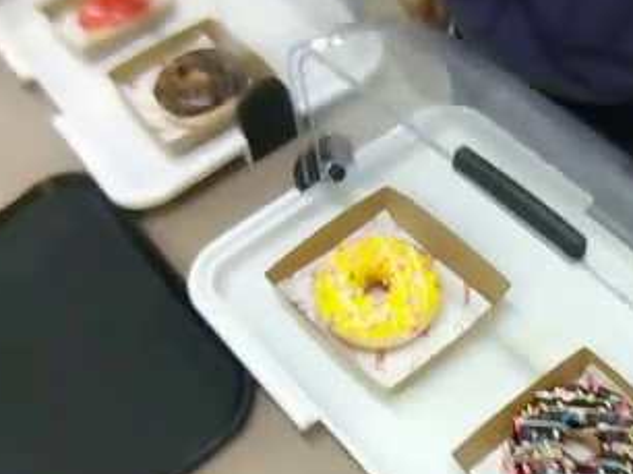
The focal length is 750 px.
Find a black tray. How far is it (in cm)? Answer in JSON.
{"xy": [65, 381], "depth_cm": 54.8}
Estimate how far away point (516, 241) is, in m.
0.610
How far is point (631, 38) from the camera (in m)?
0.649
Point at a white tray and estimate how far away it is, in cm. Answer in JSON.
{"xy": [404, 433], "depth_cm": 52.0}
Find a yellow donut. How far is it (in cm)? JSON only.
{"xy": [377, 284], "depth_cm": 57.1}
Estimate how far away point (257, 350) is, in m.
0.535
